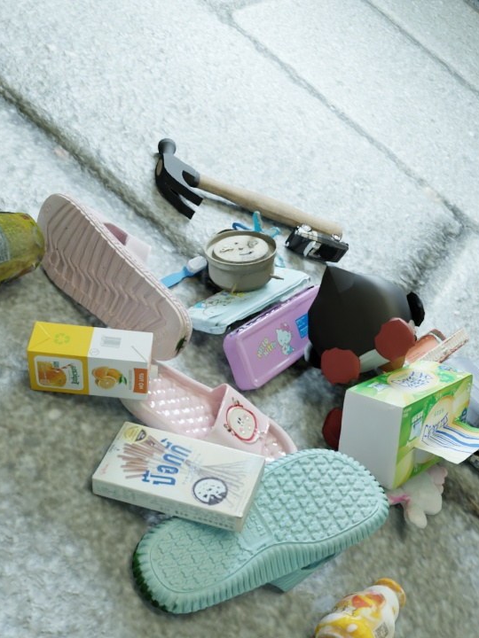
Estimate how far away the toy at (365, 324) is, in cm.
104.8
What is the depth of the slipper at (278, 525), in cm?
80.4
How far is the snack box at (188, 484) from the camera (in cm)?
78.3
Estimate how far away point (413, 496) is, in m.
0.957
